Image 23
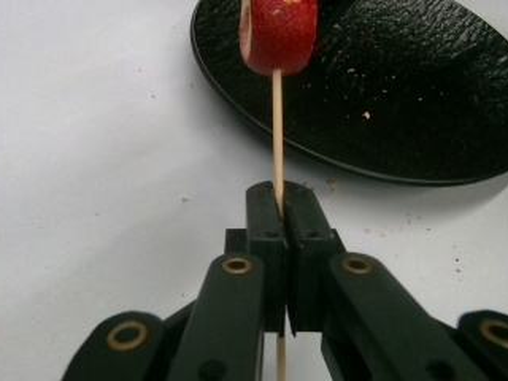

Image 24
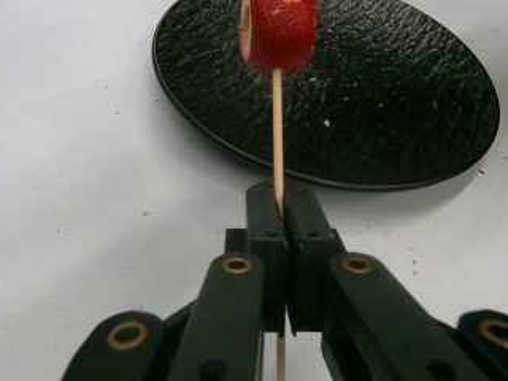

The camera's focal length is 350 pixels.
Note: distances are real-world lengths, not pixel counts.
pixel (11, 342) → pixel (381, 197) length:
17.3 centimeters.
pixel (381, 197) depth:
18.1 centimeters.
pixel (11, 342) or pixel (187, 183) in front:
Pixel (11, 342).
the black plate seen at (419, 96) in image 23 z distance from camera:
20.7 centimeters.
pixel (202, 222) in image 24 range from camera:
15.8 centimeters.
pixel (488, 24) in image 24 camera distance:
31.3 centimeters.
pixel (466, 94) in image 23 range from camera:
21.0 centimeters.
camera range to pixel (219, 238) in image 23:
14.6 centimeters.
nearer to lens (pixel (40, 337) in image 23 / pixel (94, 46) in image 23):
Pixel (40, 337) in image 23.
